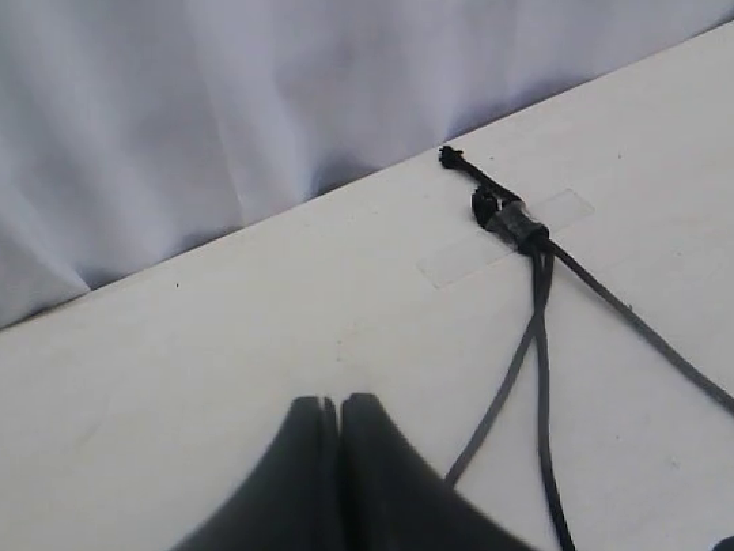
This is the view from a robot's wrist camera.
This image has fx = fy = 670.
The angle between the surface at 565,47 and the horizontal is 88 deg.
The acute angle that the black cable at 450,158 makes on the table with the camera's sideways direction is 57 deg.
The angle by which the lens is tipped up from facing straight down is 40 deg.
